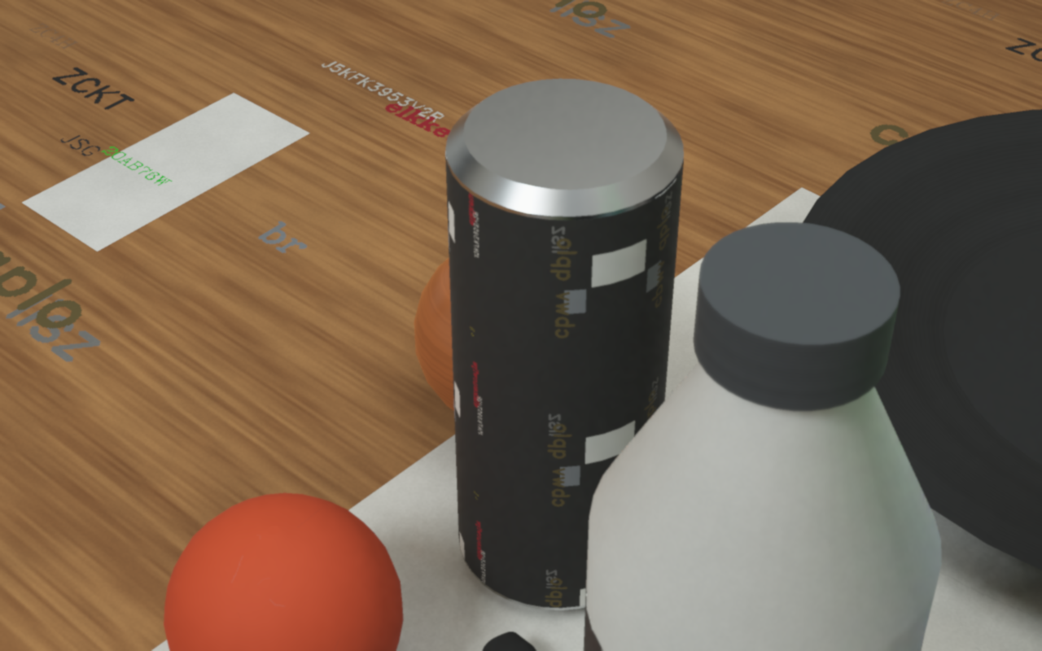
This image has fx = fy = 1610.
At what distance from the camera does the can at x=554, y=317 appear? Approximately 356 mm.
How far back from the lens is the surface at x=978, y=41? Approximately 658 mm.
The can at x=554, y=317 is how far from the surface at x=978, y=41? Approximately 370 mm.
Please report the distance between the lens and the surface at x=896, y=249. Approximately 527 mm.
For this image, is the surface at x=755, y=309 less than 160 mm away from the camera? Nope.
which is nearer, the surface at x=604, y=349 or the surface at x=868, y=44 The surface at x=604, y=349.
